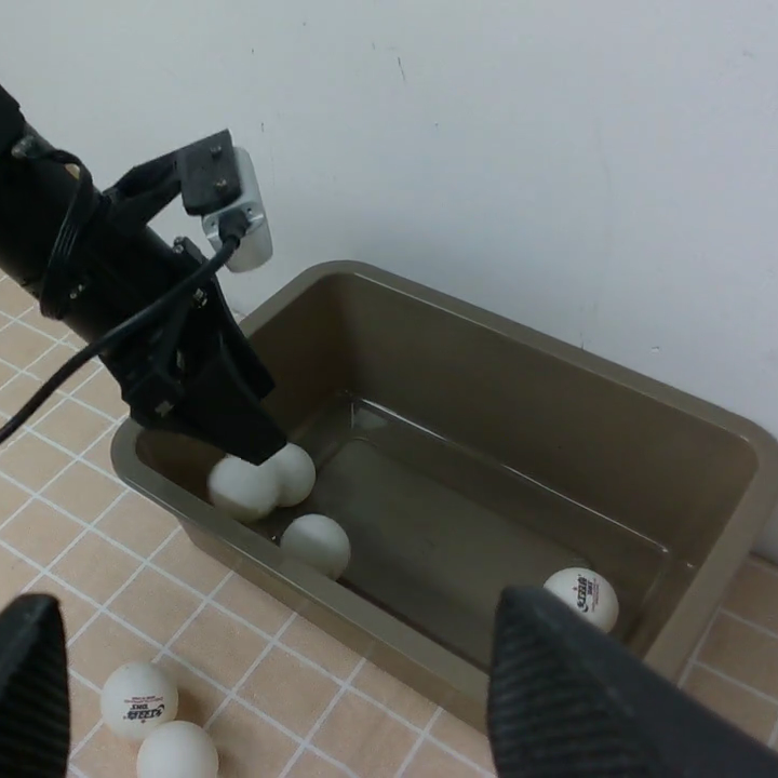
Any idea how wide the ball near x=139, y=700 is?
0.037 m
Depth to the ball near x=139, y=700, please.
Roughly 0.491 m from the viewpoint.
